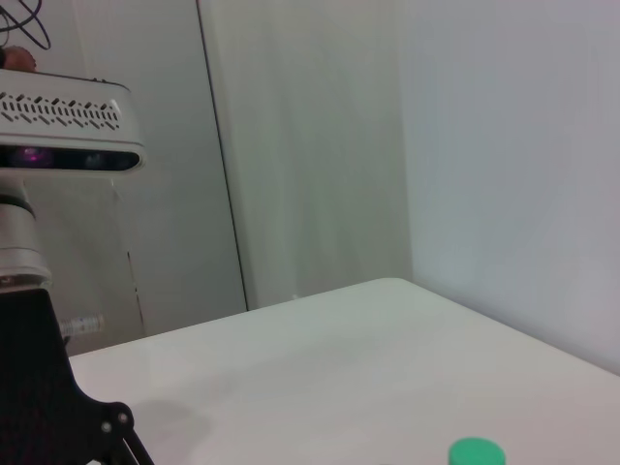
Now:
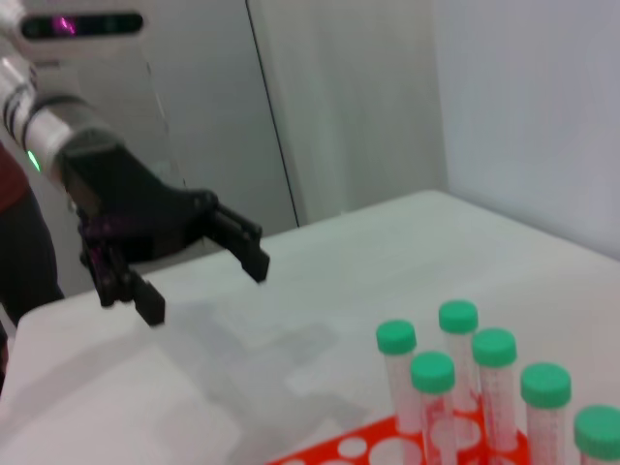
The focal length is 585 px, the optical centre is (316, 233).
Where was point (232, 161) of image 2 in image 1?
[181, 236]
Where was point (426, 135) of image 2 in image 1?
[388, 218]
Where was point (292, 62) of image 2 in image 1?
[250, 139]
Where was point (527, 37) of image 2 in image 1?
[506, 116]
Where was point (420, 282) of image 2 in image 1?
[385, 384]
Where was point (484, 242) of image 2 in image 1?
[456, 339]
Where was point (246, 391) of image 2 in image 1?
out of view
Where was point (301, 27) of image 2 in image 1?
[262, 104]
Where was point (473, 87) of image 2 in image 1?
[443, 168]
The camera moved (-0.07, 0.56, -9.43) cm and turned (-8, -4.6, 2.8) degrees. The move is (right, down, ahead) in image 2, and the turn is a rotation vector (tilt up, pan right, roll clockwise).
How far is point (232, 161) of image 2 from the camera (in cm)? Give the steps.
Same point in image 1: (181, 236)
Lens distortion: small
Without the rotation = (181, 236) rotated by (8, 4.6, -2.8) degrees = (227, 160)
Disparity in x = 227 - 232 = -5 px, too small to triangulate
Estimated depth ≈ 214.5 cm
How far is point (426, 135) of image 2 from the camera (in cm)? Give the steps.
Same point in image 1: (388, 218)
Lens distortion: small
Without the rotation = (388, 218) rotated by (8, 4.6, -2.8) degrees = (435, 130)
Disparity in x = 435 - 426 = 9 px, too small to triangulate
Estimated depth ≈ 118.6 cm
